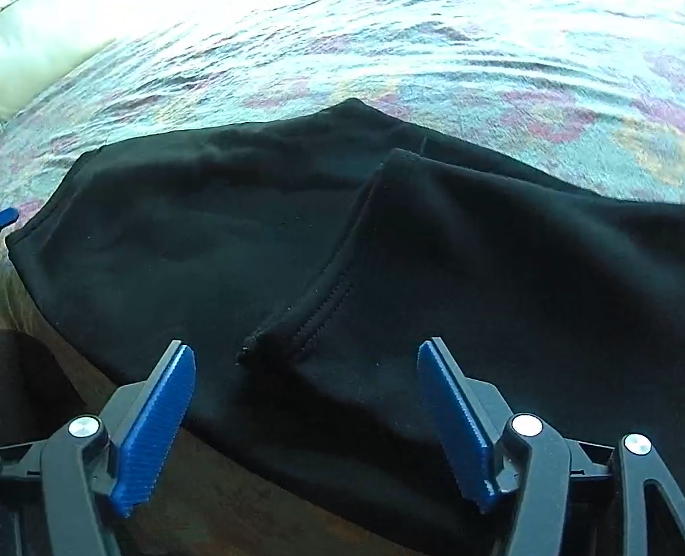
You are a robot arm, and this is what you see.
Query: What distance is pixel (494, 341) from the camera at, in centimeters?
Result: The camera is 16.0 cm from pixel (494, 341).
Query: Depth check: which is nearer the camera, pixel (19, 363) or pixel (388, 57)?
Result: The nearer one is pixel (19, 363).
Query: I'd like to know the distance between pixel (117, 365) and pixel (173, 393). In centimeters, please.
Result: The distance is about 12.5 cm.
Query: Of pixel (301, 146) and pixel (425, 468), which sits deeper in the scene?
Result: Pixel (301, 146) is further.
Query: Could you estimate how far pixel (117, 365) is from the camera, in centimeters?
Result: Maybe 19.5 cm.
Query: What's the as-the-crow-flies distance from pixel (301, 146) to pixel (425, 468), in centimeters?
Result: Approximately 21.6 cm.
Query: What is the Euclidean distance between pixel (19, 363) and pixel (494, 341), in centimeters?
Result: Straight line: 33.0 cm.
